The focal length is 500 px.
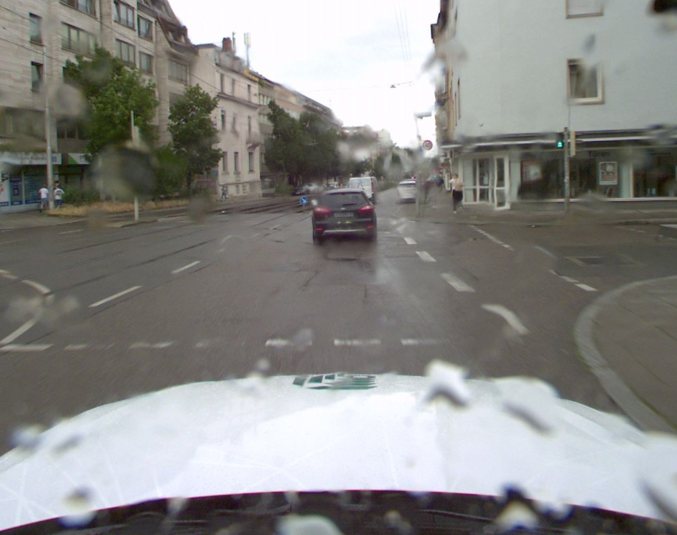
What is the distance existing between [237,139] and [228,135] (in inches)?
107

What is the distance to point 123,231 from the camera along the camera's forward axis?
1839 centimetres

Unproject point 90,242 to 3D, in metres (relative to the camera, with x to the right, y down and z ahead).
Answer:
(-7.44, -0.80, 15.01)

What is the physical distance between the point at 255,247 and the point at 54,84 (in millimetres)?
28410

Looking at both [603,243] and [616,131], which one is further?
[616,131]

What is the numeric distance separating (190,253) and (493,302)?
8.06 metres

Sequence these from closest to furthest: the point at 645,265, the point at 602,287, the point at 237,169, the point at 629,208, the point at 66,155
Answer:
the point at 602,287
the point at 645,265
the point at 629,208
the point at 66,155
the point at 237,169

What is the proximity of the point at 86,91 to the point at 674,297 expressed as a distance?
34.7 metres

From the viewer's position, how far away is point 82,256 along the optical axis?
12.0 m

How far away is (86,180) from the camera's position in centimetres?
3721

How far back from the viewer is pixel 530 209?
19517mm

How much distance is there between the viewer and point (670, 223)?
16.0m

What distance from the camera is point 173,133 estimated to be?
50237 mm

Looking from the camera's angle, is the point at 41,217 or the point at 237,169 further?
the point at 237,169

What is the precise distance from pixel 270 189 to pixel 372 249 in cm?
6819

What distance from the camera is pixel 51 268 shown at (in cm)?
1026

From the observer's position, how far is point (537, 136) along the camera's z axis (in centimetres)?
1806

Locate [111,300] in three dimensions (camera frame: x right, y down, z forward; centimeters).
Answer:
(-324, 43, 727)

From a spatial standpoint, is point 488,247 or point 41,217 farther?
point 41,217

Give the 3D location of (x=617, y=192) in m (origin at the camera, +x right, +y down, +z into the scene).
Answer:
(11.86, -3.23, 21.50)

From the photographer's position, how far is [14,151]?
29.2m

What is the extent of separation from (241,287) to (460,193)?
14.3m

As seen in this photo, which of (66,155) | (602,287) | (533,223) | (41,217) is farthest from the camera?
(66,155)
